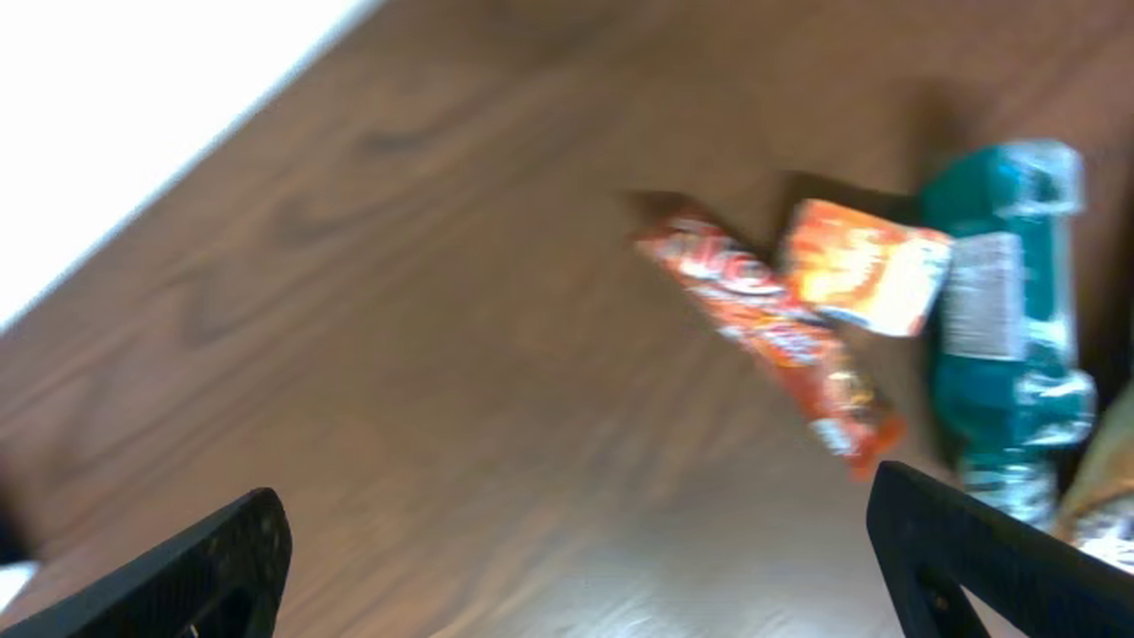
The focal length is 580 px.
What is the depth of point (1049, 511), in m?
0.27
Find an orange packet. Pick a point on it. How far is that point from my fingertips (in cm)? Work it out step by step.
Where the fingertips would meet: at (560, 527), depth: about 9.5 cm
Orange packet: at (865, 266), depth: about 29.2 cm
Ahead = object depth - fingertip depth = 29.2 - 9.5 = 19.7 cm
Right of the fingertips: about 15.5 cm
Down from the fingertips: about -6.0 cm
Straight-line distance = sqrt(ahead^2 + right^2 + down^2) = sqrt(19.7^2 + 15.5^2 + (-6.0)^2) = 25.8 cm
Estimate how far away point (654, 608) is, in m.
0.33
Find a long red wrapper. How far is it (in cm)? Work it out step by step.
Position in the image: (762, 328)
Edge pixels: (668, 217), (884, 447)
Apparent size = sqrt((884 - 668)^2 + (447 - 217)^2) = 316 px
Real size: about 16.4 cm
Depth = focal length * real size / apparent size = 580 * 16.4 / 316 = 30.1 cm
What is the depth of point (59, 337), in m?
0.39
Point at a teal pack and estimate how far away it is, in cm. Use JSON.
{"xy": [1001, 303], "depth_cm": 25.7}
